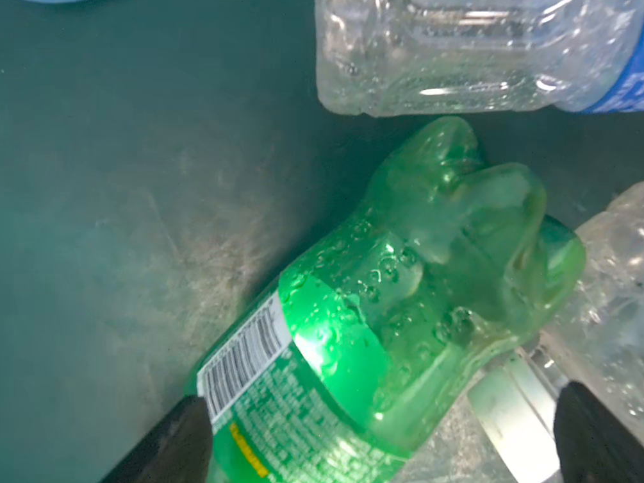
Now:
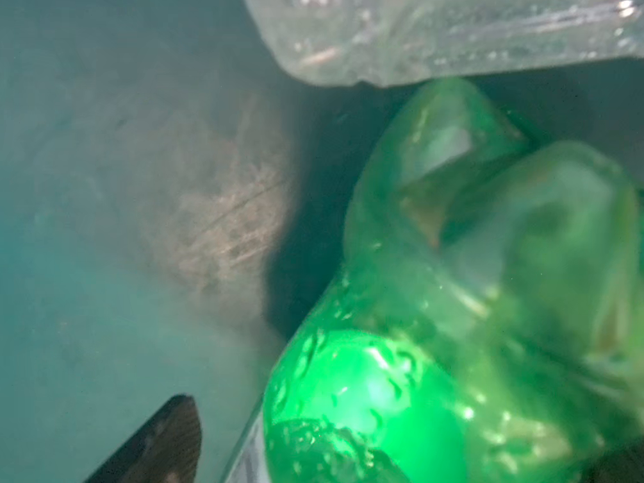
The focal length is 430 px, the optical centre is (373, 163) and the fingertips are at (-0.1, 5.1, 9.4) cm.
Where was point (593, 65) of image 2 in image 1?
[494, 113]
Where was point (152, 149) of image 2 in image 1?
[199, 169]
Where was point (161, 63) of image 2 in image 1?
[212, 111]
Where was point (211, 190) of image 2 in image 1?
[241, 203]
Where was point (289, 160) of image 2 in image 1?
[299, 181]
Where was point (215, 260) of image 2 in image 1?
[240, 257]
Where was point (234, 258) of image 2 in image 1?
[255, 255]
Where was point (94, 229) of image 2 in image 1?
[145, 230]
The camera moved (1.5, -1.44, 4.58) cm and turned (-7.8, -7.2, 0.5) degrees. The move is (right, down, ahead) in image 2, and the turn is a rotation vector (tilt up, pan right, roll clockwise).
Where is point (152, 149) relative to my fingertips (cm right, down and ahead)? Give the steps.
Match in image 1: (199, 169)
Lens distortion: small
Without the rotation = (199, 169) rotated by (7.8, 7.2, -0.5) degrees = (258, 112)
Parallax in x = 258 - 152 = 106 px
Pixels from centre = 258 - 373 = -115 px
Depth = (focal length * move right - pixels from centre * move ahead) / parallax = (430 * 1.5 - (-115) * 4.58) / 106 = (645 - (-526.7)) / 106 = 1171.7 / 106 = 11.1 cm
Right of the camera = (x - centre x) * depth / focal length = (152 - 373) * 11.1 / 430 = -5.7 cm
Down from the camera = (y - centre y) * depth / focal length = (149 - 163) * 11.1 / 430 = -0.4 cm
Offset = (right, down, depth) - fingertips = (-5.7, -0.4, 11.1) - (-0.1, 5.1, 9.4) = (-5.6, -5.5, 1.7) cm
If I closed now, would that point be between the fingertips? no
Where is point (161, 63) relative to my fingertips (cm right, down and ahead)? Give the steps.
Match in image 1: (212, 111)
Lens distortion: small
Without the rotation = (212, 111) rotated by (7.8, 7.2, -0.5) degrees = (267, 55)
Parallax in x = 267 - 161 = 106 px
Pixels from centre = 267 - 373 = -106 px
Depth = (focal length * move right - pixels from centre * move ahead) / parallax = (430 * 1.5 - (-106) * 4.58) / 106 = (645 - (-485.48)) / 106 = 1130.48 / 106 = 10.7 cm
Right of the camera: about -5.3 cm
Down from the camera: about -2.3 cm
Offset = (right, down, depth) - fingertips = (-5.3, -2.3, 10.7) - (-0.1, 5.1, 9.4) = (-5.2, -7.4, 1.3) cm
If I closed now, would that point be between the fingertips? no
